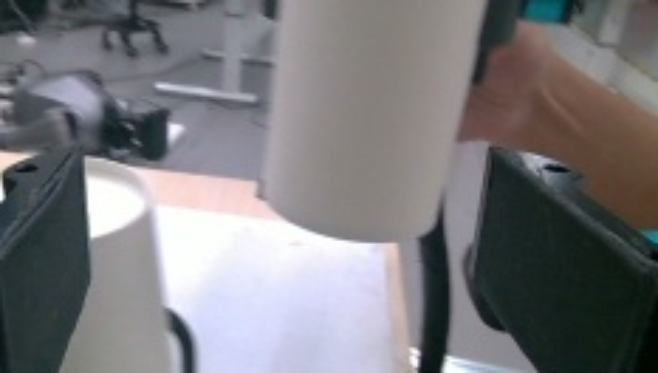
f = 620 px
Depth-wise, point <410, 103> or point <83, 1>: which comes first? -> point <410, 103>
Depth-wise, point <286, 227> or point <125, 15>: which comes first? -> point <286, 227>
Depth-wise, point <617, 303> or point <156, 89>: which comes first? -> point <617, 303>
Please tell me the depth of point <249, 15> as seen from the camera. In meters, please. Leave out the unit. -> 2.88
